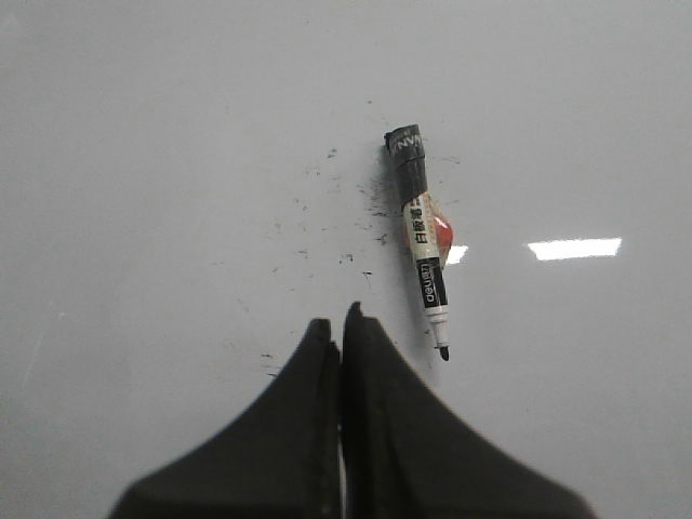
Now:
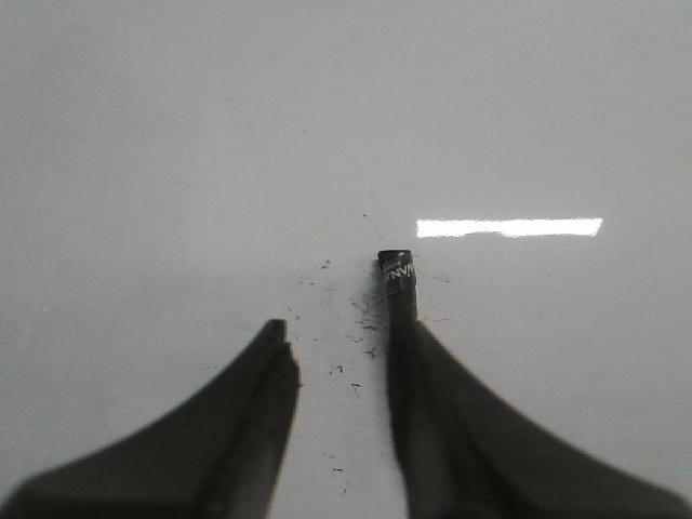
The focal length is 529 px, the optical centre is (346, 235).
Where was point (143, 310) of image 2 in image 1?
[148, 209]
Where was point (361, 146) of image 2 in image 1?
[363, 33]
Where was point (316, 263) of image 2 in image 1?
[322, 152]
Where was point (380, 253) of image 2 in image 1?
[386, 135]
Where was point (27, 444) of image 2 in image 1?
[31, 351]
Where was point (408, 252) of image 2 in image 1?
[416, 127]
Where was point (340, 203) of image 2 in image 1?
[344, 91]
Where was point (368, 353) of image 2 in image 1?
[378, 240]
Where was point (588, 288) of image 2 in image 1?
[605, 159]
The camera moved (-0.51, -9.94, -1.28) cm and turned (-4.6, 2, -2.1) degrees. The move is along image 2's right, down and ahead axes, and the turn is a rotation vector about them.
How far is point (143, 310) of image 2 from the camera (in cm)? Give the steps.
Same point in image 1: (148, 209)
Lens distortion: small
Without the rotation = (148, 209) rotated by (4.6, -2, 2.1) degrees = (127, 158)
Shift in y = 158 − 310 = -152 px
Pixels from centre = 158 − 235 = -77 px
Depth = (focal length × move down − pixels from centre × move ahead) ÷ shift = (529 × (-9.94) − (-77) × (-1.28)) ÷ (-152) = (-5258.26 − 98.56) ÷ (-152) = -5356.82 ÷ (-152) = 35.2 cm
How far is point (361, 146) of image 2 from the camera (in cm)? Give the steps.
Same point in image 1: (363, 33)
Lens distortion: small
Without the rotation = (363, 33) rotated by (4.6, -2, 2.1) degrees = (353, -17)
Shift in y = -17 − 146 = -163 px
Pixels from centre = -17 − 235 = -252 px
Depth = (focal length × move down − pixels from centre × move ahead) ÷ shift = (529 × (-9.94) − (-252) × (-1.28)) ÷ (-163) = (-5258.26 − 322.56) ÷ (-163) = -5580.82 ÷ (-163) = 34.2 cm
